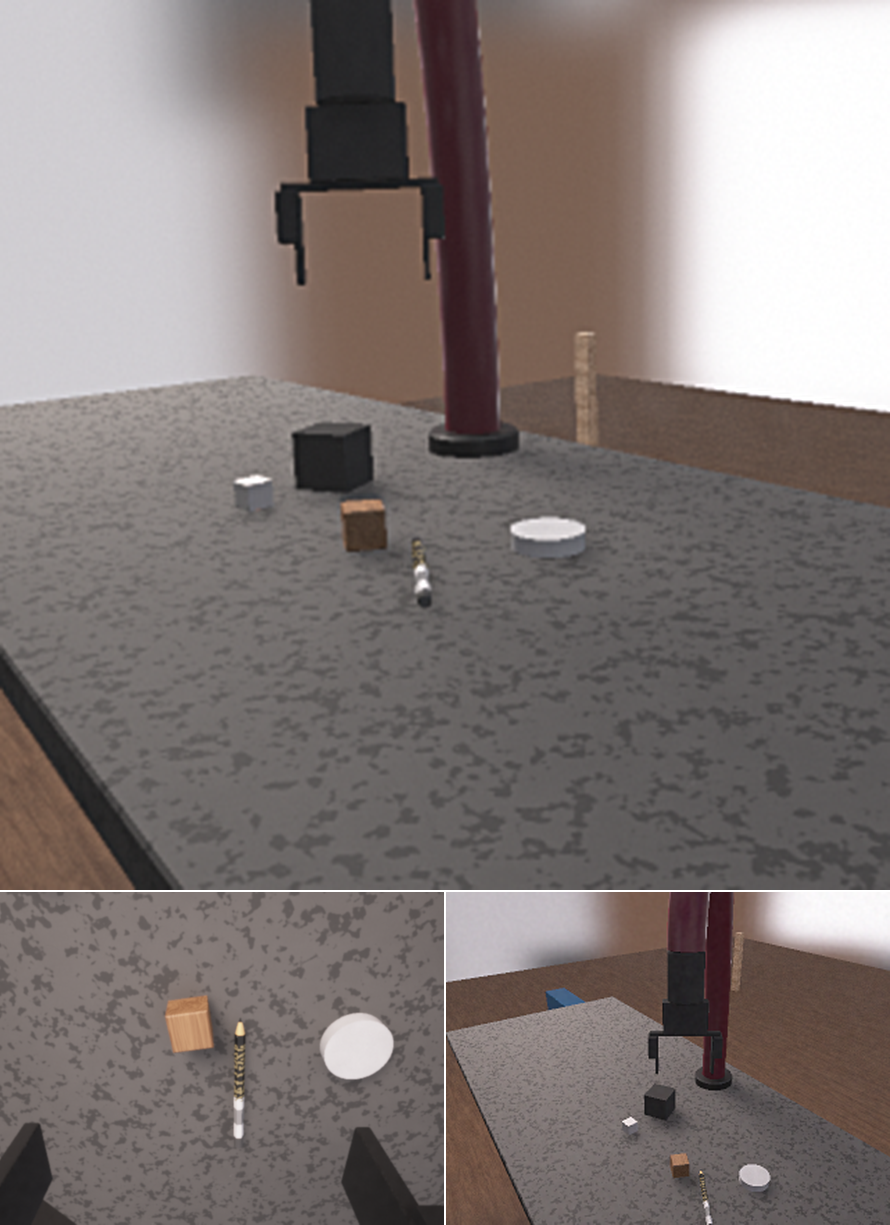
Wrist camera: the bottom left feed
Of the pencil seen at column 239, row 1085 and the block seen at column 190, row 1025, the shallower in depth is the block.
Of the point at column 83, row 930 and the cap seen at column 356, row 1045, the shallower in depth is the point at column 83, row 930.
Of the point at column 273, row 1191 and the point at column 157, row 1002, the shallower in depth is the point at column 157, row 1002.
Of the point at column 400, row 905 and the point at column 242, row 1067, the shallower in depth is the point at column 400, row 905.
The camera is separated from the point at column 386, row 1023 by 28.9 centimeters.
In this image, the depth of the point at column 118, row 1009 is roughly 27.3 centimeters.
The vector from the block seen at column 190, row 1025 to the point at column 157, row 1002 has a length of 3.8 centimeters.
